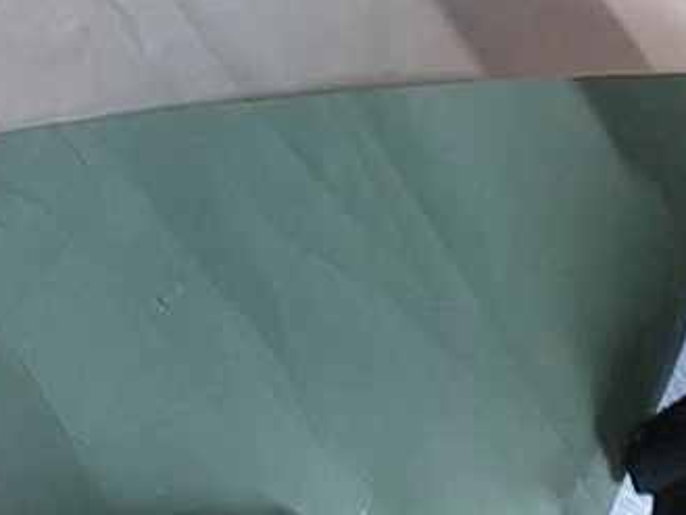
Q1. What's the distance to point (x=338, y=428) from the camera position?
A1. ~4.3 inches

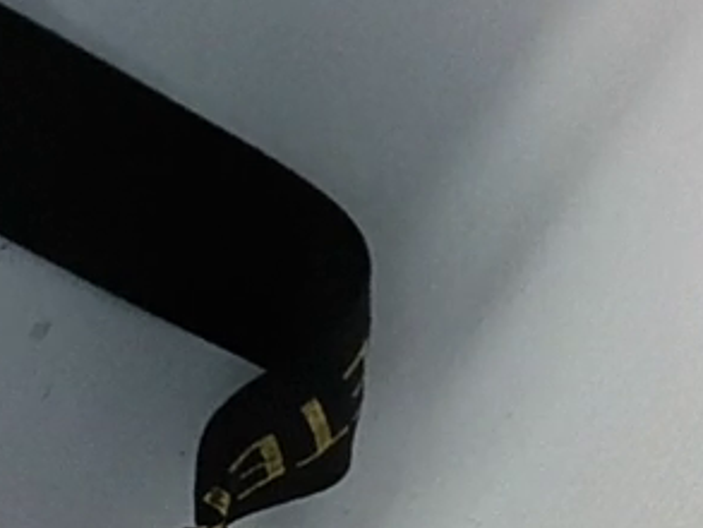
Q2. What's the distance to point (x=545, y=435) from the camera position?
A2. ~5.2 inches

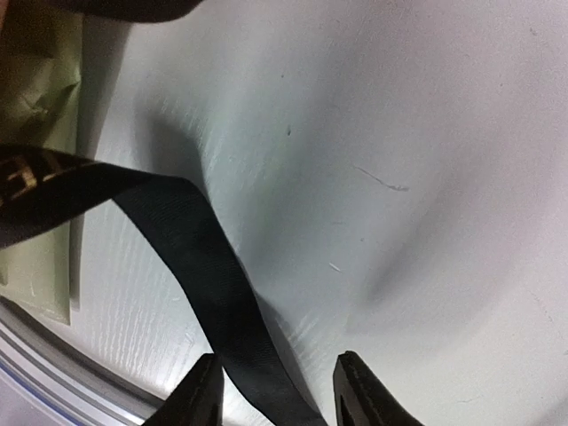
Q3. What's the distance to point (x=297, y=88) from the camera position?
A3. ~3.1 inches

